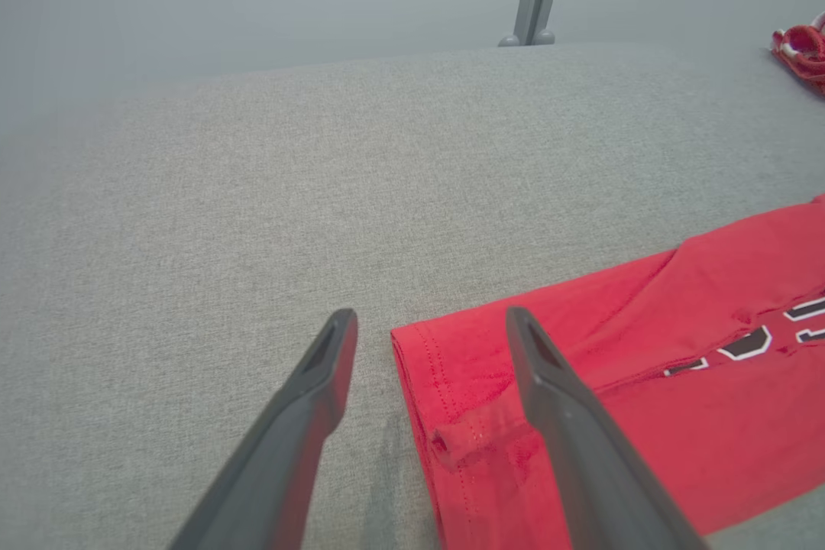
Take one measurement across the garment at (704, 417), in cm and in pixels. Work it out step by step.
True span ≈ 13.9 cm
Opposite edges: (650, 257), (739, 521)
Span in the image = √((739 − 650)² + (521 − 257)²) = 279 px
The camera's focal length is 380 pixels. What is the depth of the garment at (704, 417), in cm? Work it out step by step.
Distance from the camera = focal length × true span / span in the image = 380 × 13.9 / 279 = 18.9 cm
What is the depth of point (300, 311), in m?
0.217
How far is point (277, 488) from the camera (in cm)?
6.1
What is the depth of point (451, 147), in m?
0.292
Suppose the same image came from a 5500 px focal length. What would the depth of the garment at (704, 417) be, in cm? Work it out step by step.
Distance from the camera = focal length × true span / span in the image = 5500 × 13.9 / 279 = 274.0 cm
